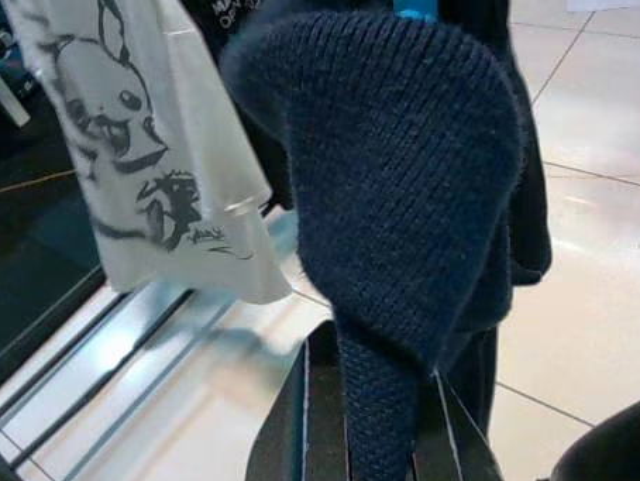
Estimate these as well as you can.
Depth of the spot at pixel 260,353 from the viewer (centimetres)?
approximately 106.3 centimetres
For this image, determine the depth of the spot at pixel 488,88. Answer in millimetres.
approximately 73 millimetres
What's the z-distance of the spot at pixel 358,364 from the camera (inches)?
approximately 3.0 inches
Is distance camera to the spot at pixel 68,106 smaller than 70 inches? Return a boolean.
true
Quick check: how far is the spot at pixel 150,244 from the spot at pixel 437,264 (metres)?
approximately 0.849 metres
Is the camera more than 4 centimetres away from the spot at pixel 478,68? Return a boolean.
true
